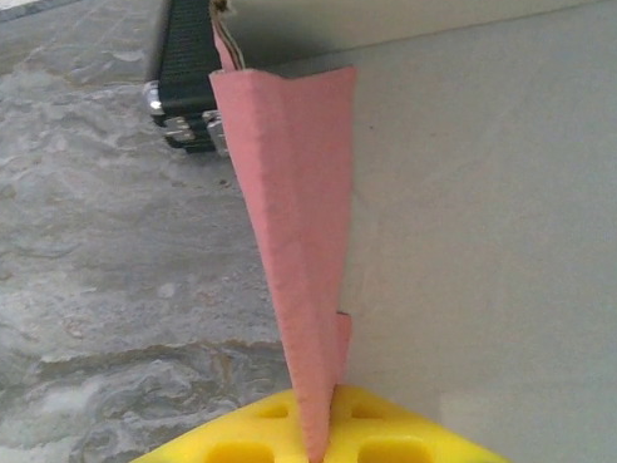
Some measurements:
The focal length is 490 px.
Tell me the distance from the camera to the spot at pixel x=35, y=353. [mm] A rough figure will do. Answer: Depth: 304 mm.
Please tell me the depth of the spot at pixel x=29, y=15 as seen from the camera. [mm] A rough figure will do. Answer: About 488 mm.
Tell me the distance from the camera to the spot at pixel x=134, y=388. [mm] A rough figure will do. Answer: 284 mm.
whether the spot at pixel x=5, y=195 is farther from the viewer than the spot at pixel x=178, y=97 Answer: yes
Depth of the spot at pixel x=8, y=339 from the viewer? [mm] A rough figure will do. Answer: Maybe 312 mm.
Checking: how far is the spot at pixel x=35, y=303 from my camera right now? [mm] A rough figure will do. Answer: Its depth is about 322 mm.
